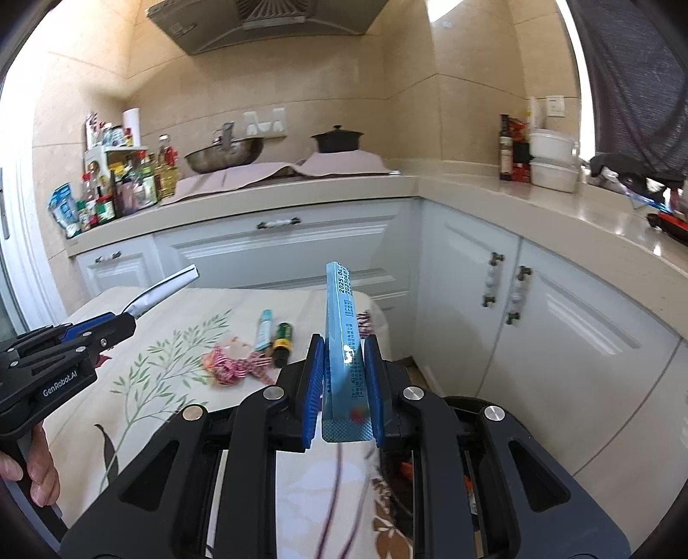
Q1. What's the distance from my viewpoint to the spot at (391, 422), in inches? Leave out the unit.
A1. 2.7

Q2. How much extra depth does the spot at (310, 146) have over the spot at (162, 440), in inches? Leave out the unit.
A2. 42.2

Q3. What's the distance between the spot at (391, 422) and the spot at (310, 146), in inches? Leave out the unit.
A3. 49.2

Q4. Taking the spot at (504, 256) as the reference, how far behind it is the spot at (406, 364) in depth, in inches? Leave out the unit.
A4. 23.1

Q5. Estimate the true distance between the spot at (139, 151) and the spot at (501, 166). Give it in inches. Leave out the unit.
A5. 55.6

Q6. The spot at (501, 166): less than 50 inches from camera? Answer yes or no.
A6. Yes.

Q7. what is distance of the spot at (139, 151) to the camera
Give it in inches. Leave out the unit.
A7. 30.8

